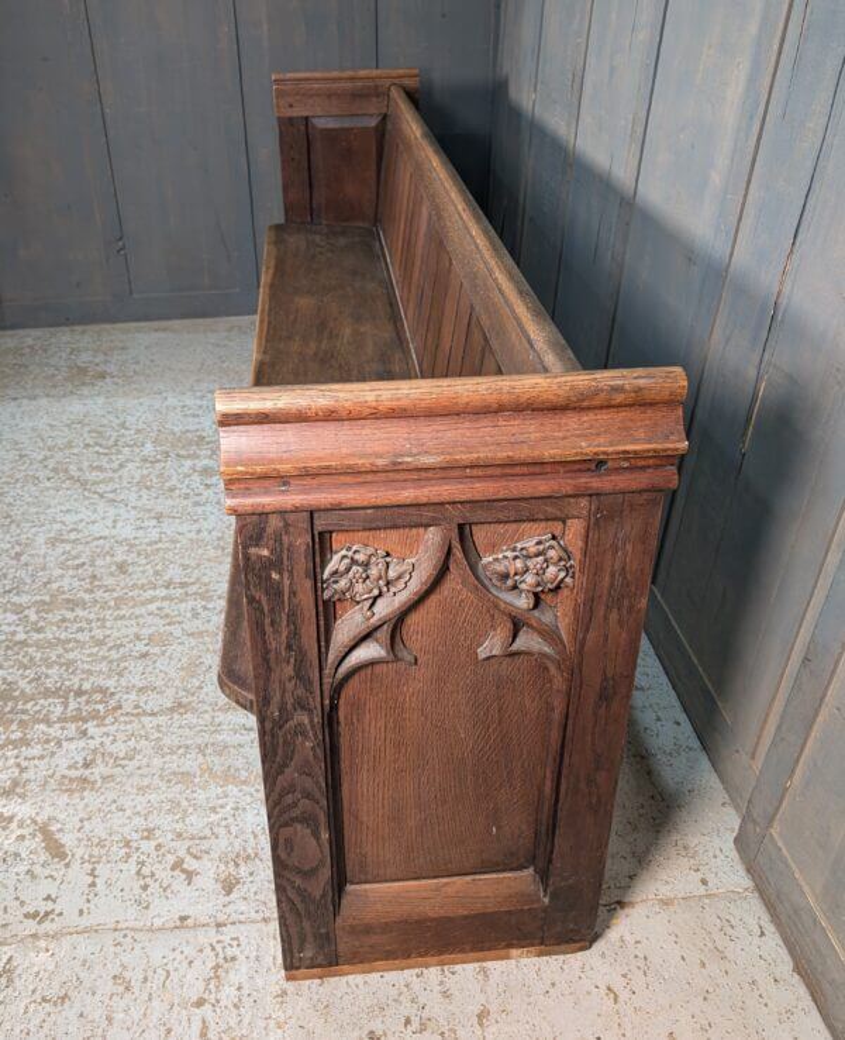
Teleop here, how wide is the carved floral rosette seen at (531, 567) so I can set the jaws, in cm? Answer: 9.6
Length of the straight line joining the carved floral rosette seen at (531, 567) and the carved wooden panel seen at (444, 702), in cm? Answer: 21.2
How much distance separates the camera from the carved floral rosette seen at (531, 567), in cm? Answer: 153.6
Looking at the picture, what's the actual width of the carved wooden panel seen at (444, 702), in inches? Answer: 10.8
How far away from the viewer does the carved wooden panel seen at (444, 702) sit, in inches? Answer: 64.7
